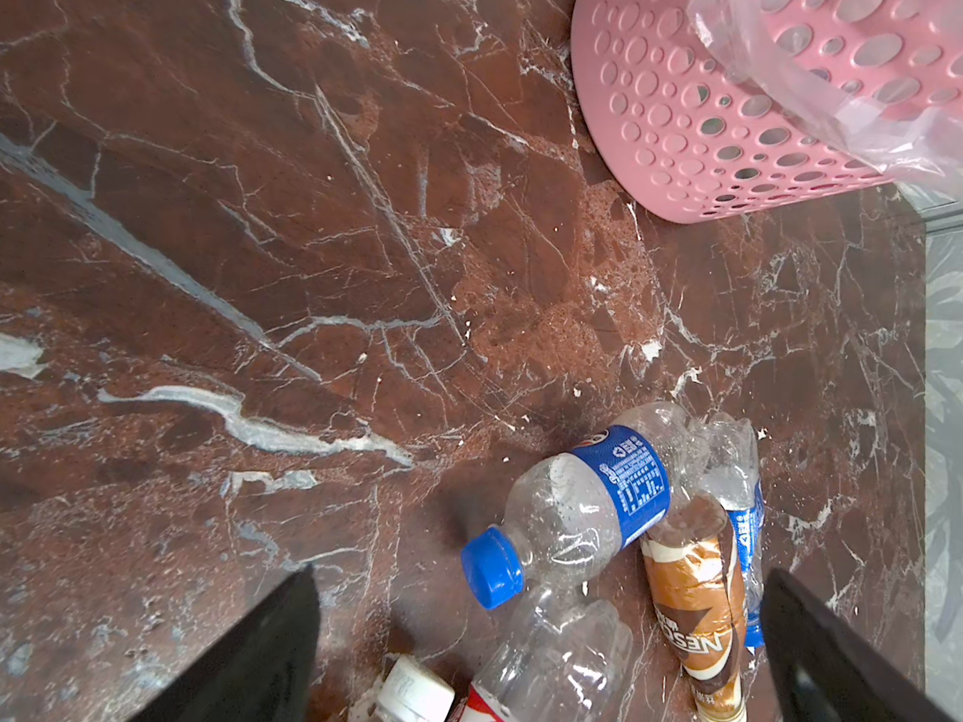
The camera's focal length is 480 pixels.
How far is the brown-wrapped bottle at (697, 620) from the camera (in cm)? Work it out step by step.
Real size ≈ 5.2 cm
Endpoints: (661, 628), (745, 610)
Apparent size = sqrt((745 - 661)^2 + (628 - 610)^2) = 86 px
Distance from the camera = focal length * real size / apparent size = 480 * 5.2 / 86 = 29.0 cm
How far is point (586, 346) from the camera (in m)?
0.32
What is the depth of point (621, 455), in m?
0.26
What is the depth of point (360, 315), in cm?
23.8
